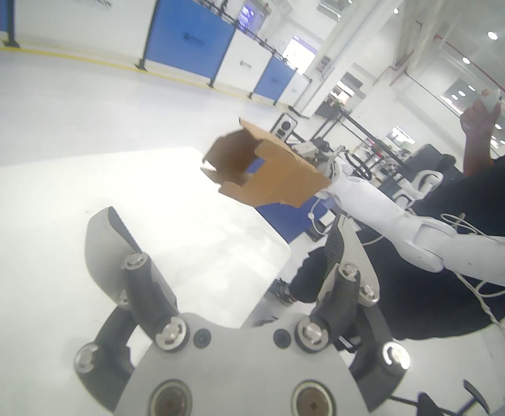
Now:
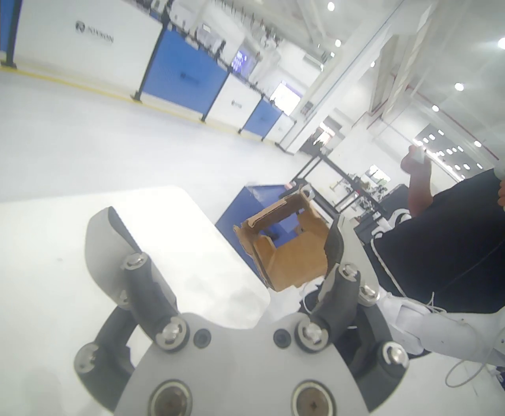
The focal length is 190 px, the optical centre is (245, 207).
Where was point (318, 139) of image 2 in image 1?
[336, 100]
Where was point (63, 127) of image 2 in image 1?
[72, 102]
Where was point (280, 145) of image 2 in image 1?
[294, 109]
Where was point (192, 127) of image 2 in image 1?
[199, 94]
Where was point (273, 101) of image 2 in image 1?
[285, 58]
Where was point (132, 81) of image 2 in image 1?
[134, 48]
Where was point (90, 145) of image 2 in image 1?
[101, 118]
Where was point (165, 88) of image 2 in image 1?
[169, 53]
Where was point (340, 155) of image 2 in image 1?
[360, 117]
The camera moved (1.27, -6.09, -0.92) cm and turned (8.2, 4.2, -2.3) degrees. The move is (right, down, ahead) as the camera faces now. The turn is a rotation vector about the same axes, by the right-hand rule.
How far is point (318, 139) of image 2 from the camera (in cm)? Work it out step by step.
In image 1: (336, 100)
Lens distortion: small
With the camera's turn undone = (336, 100) rotated by (-8.2, -4.2, 2.3) degrees = (318, 139)
Parallax in x = 318 − 318 = 0 px, too small to triangulate
Depth ≈ 663.3 cm
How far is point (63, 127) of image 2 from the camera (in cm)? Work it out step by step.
In image 1: (72, 102)
Lens distortion: too large to triangulate
Depth ≈ 158.2 cm
